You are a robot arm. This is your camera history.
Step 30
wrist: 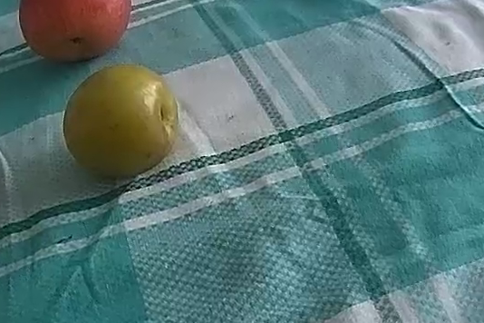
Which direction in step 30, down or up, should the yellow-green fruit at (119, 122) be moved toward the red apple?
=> up
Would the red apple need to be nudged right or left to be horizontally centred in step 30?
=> right
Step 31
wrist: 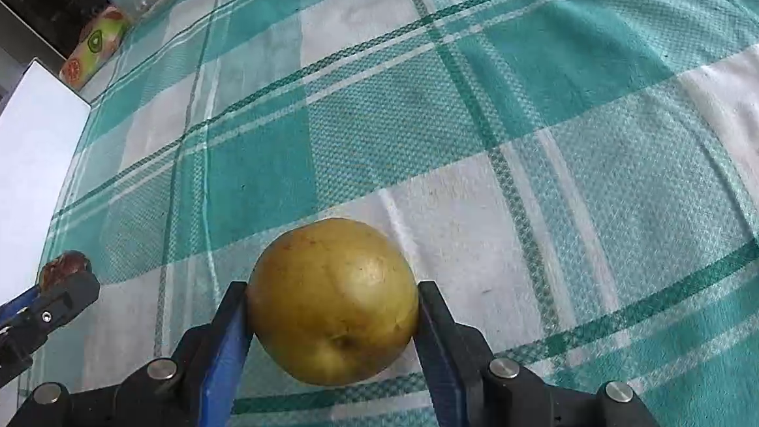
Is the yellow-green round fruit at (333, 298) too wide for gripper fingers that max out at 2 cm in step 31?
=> yes
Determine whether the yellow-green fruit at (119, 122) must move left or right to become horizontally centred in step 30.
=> right
